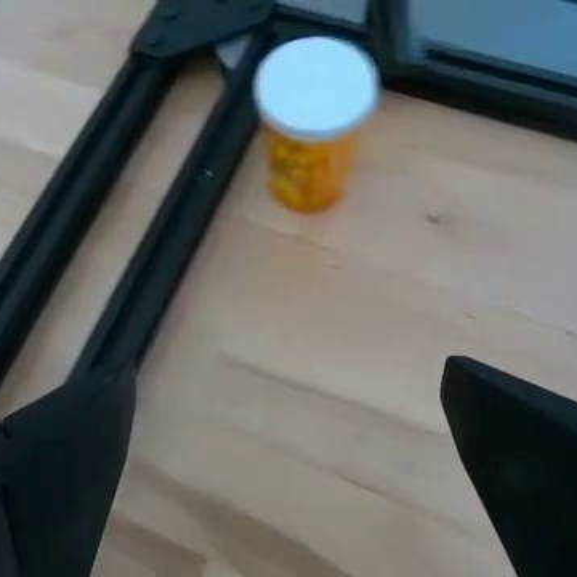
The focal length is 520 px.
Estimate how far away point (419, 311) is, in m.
0.23
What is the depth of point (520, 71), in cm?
25.2
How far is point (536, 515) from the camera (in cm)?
7.7
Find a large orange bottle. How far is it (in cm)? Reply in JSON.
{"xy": [311, 124], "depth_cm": 19.4}
